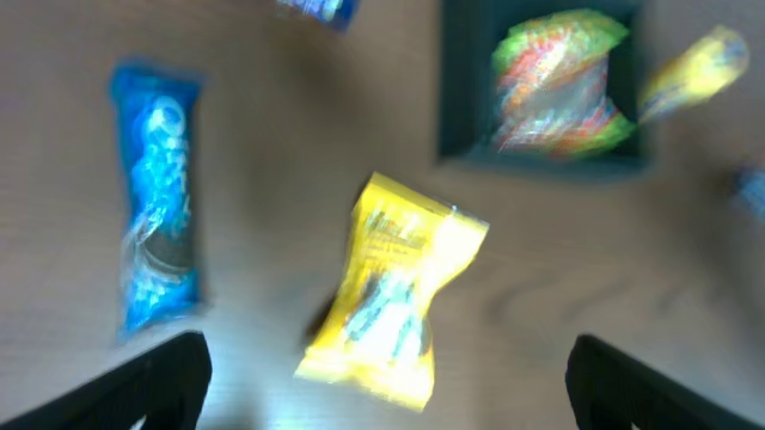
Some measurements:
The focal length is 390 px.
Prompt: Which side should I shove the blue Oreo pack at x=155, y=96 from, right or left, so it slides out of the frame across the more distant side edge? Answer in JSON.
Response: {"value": "left"}

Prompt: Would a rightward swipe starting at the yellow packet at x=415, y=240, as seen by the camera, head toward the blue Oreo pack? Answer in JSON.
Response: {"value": "no"}

